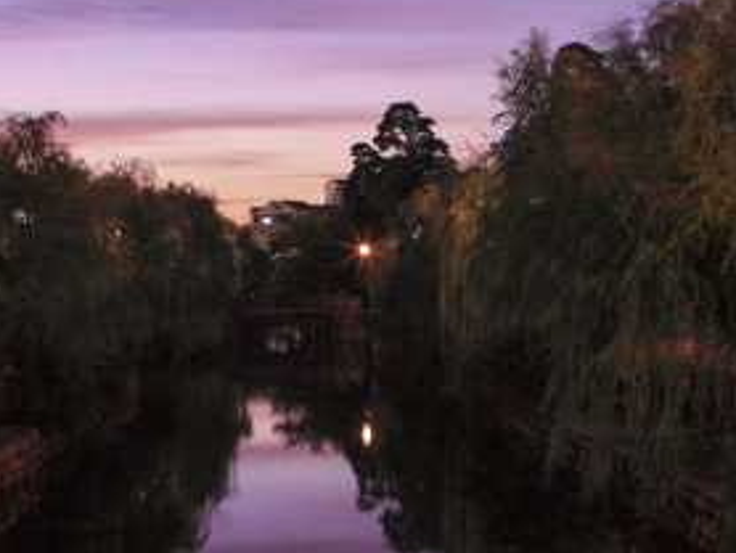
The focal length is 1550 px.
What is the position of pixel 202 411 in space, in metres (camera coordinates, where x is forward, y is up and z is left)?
(31.84, -2.79, 3.42)

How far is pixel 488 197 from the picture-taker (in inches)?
811

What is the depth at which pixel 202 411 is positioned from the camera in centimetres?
3184

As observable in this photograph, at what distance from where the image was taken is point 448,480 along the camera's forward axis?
2137 cm

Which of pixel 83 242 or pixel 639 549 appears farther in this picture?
pixel 83 242

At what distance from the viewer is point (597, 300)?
15116 millimetres

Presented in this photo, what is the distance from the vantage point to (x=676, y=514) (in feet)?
54.0

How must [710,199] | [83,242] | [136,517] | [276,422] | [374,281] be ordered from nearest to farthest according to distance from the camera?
1. [710,199]
2. [136,517]
3. [83,242]
4. [276,422]
5. [374,281]

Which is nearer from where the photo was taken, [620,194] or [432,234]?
[620,194]

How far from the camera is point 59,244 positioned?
22.7 meters

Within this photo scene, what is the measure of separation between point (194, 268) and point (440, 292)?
65.9 feet

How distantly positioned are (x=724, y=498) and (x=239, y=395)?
78.7 feet

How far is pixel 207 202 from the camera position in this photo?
190 ft

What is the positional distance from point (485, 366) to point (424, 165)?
3724cm

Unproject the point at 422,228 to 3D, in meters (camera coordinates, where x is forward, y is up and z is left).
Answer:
(39.02, 1.20, -1.35)

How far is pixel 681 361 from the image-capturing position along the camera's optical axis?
1478cm

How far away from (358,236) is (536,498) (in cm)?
4880

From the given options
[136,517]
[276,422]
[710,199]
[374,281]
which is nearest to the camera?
[710,199]

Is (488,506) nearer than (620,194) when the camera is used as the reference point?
No

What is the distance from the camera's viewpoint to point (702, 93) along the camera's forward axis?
1504 centimetres

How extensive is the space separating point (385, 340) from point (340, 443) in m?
20.5

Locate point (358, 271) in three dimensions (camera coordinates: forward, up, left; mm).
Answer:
(66096, 227, 411)

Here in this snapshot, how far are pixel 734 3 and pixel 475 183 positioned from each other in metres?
14.0
